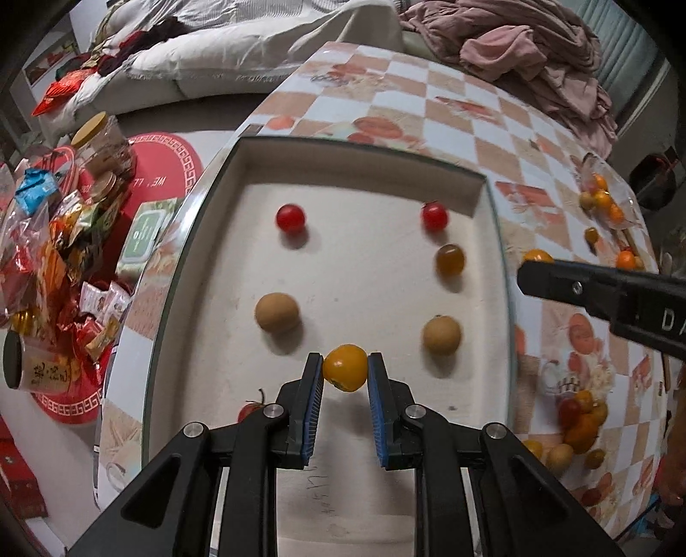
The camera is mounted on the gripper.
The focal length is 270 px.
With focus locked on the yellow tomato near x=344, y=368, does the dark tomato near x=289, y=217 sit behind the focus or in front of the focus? behind the focus
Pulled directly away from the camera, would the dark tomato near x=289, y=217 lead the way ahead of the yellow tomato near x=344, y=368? yes
